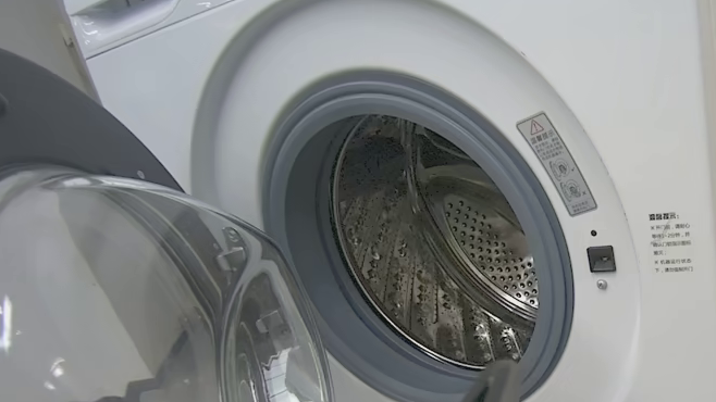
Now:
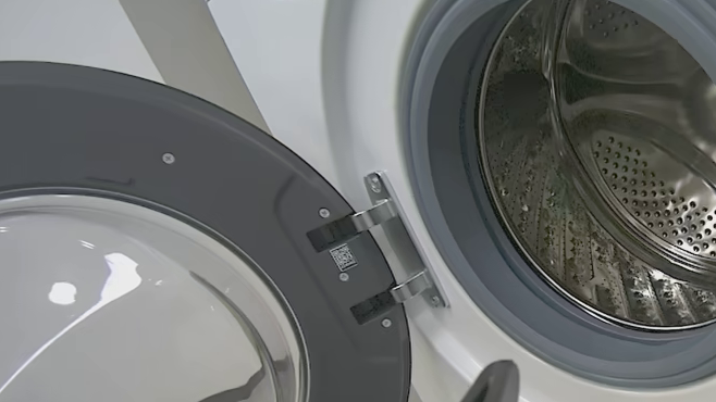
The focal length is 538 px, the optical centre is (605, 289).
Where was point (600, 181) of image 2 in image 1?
[450, 237]
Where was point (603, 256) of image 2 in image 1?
[448, 303]
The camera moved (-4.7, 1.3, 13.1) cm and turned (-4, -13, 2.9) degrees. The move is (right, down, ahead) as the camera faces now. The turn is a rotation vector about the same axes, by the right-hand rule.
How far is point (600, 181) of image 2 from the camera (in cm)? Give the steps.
In image 1: (450, 237)
Lens distortion: small
With the camera's turn undone = (450, 237) rotated by (4, 13, -2.9) degrees = (572, 206)
Parallax in x = 572 − 600 = -28 px
Pixels from centre = 572 − 605 = -33 px
Depth = (focal length × move right − pixels from centre × move ahead) / parallax = (538 × (-4.7) − (-33) × 13.1) / (-28) = (-2528.6 − (-432.3)) / (-28) = -2096.3 / (-28) = 74.9 cm
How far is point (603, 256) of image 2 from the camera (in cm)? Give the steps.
In image 1: (448, 303)
Lens distortion: small
With the camera's turn undone = (448, 303) rotated by (4, 13, -2.9) degrees = (574, 270)
Parallax in x = 574 − 603 = -29 px
Pixels from centre = 574 − 605 = -31 px
Depth = (focal length × move right − pixels from centre × move ahead) / parallax = (538 × (-4.7) − (-31) × 13.1) / (-29) = (-2528.6 − (-406.1)) / (-29) = -2122.5 / (-29) = 73.2 cm
